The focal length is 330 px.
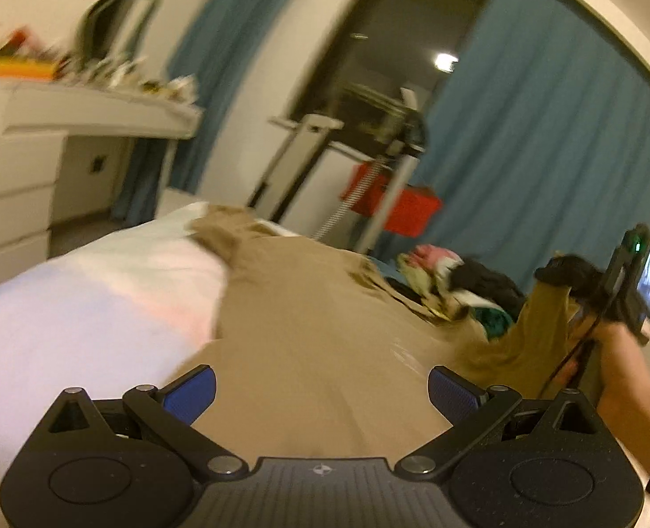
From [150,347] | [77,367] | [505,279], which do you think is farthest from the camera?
[505,279]

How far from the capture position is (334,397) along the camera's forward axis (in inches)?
11.90

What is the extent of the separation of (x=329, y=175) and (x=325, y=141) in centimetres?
61.9

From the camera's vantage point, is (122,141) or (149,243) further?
(122,141)

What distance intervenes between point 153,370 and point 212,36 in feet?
7.395

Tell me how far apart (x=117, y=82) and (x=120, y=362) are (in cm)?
156.5

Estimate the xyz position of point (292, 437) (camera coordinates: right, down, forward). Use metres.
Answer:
(-0.026, 0.139, 0.239)

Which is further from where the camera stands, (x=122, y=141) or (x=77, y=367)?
(x=122, y=141)

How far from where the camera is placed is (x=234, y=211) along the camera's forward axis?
1.728 ft

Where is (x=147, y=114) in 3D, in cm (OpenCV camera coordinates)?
(-82.1, -71.0, 126.3)

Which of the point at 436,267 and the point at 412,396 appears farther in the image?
the point at 436,267

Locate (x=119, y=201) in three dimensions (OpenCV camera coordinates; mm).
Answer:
(-1369, -438, 1872)

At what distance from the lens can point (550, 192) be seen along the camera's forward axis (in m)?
1.621

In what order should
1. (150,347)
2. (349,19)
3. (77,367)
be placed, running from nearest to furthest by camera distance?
1. (77,367)
2. (150,347)
3. (349,19)

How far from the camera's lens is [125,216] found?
6.321ft

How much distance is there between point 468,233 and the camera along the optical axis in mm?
1735

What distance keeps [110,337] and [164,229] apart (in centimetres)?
24.3

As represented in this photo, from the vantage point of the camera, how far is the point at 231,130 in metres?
1.993

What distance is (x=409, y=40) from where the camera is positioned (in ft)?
5.789

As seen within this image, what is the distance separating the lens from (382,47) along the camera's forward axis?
1.808m

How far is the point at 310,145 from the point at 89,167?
133.2 centimetres

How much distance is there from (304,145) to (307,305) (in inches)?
43.46

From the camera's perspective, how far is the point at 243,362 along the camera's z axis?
0.288 metres
